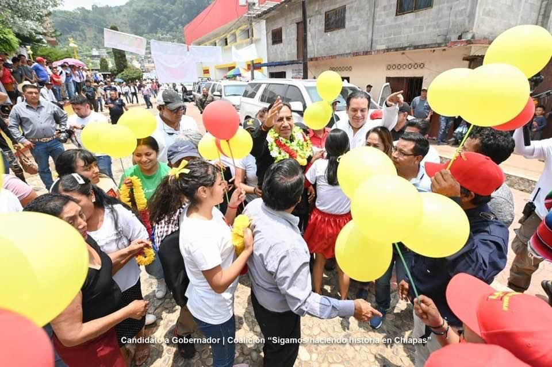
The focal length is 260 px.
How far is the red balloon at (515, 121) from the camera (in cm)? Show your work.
Edges: (495, 129), (533, 99)
Real size ≈ 33.4 cm
Size in the image = √((533 - 495)² + (129 - 99)²) = 48 px
Distance = focal length × real size / size in the image = 260 × 33.4 / 48 = 180.9 cm
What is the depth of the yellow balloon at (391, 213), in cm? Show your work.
Edges: (351, 209), (423, 209)
Real size ≈ 29.8 cm
Size in the image = 423 - 351 = 72 px
Distance = focal length × real size / size in the image = 260 × 29.8 / 72 = 107.6 cm
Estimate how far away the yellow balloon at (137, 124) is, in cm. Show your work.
Edges: (125, 111), (154, 132)
Real size ≈ 32.6 cm
Size in the image = √((154 - 125)² + (132 - 111)²) = 36 px
Distance = focal length × real size / size in the image = 260 × 32.6 / 36 = 235.4 cm
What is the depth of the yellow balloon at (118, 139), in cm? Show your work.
Edges: (100, 141), (137, 141)
Real size ≈ 31.2 cm
Size in the image = 137 - 100 = 37 px
Distance = focal length × real size / size in the image = 260 × 31.2 / 37 = 219.2 cm
